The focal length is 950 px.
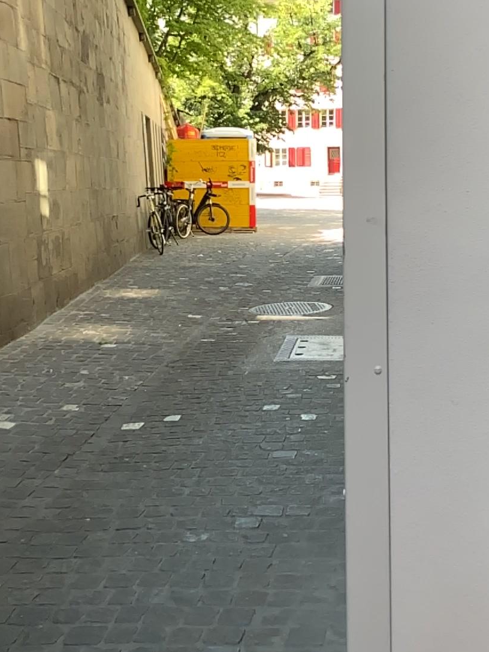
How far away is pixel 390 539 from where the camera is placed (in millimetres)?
1596

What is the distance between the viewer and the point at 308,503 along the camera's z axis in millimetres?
3558

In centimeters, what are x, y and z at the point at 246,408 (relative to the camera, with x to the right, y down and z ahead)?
(1, 41, 489)

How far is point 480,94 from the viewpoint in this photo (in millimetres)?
1444

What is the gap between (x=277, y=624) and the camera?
269 centimetres

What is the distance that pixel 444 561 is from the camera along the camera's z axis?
5.17 feet

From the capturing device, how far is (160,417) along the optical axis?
4.79 m

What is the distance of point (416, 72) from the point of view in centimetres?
147

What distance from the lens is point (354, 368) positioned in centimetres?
158

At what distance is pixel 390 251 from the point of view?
1523 millimetres

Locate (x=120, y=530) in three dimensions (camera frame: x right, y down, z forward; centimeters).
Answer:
(-43, 70, 344)
